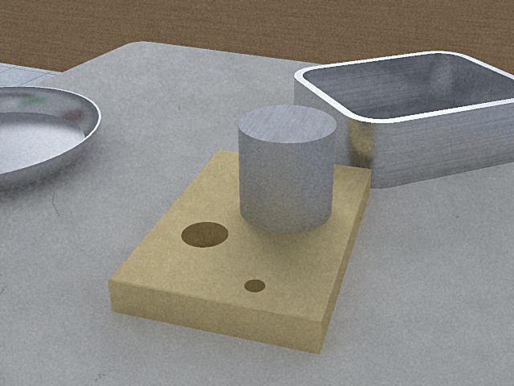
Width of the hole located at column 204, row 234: 1.9 centimeters
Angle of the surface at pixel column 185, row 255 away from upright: 90°
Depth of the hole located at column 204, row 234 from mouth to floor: 1.1 centimeters
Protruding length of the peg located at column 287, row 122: 4.0 centimeters
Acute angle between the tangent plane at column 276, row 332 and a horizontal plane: 90°
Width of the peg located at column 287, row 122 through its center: 3.9 centimeters
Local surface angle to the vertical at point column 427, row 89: 0°
